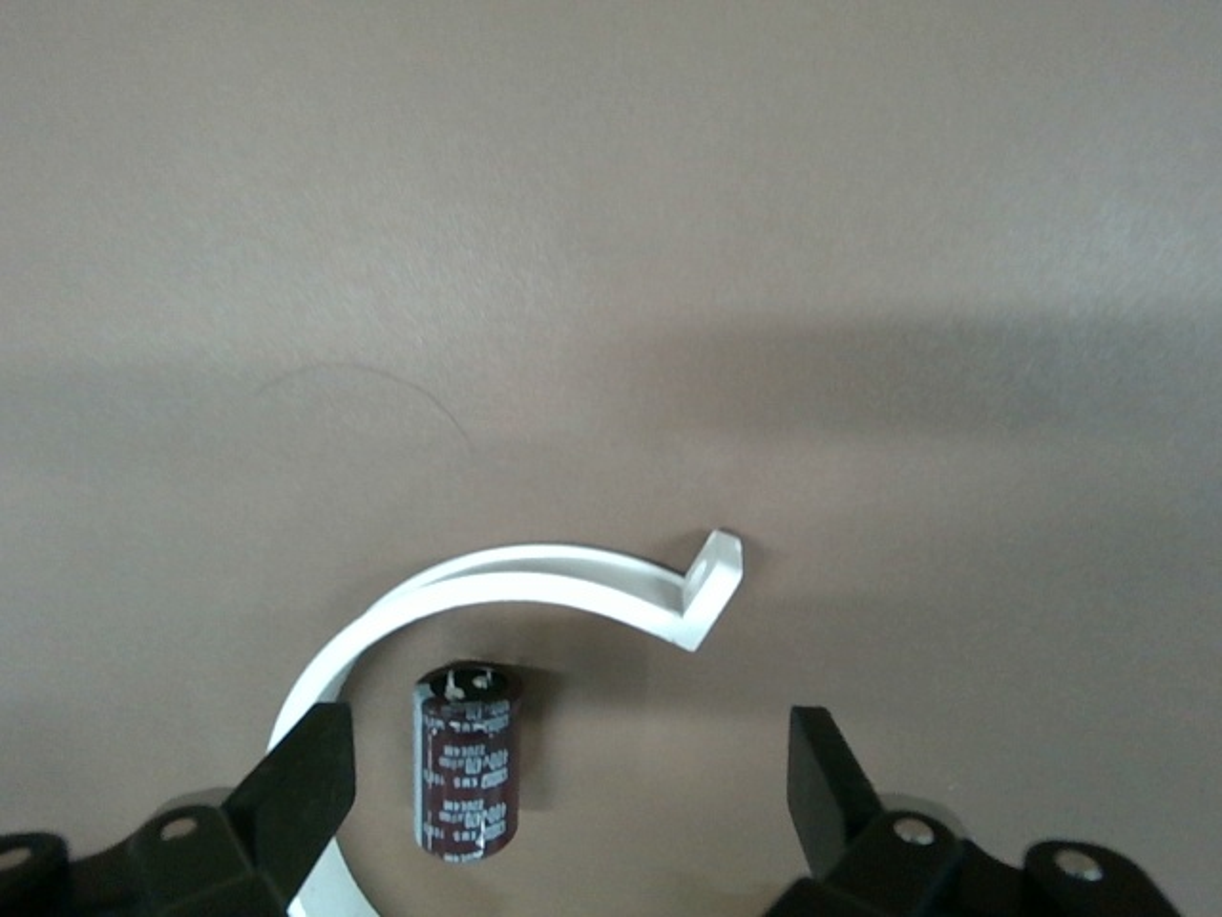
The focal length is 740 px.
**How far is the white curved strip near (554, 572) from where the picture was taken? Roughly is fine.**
19 cm

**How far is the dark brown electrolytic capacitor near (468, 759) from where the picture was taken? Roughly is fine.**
20 cm

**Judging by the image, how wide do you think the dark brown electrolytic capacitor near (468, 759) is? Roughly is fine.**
3 cm

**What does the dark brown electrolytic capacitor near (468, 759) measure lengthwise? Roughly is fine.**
5 cm

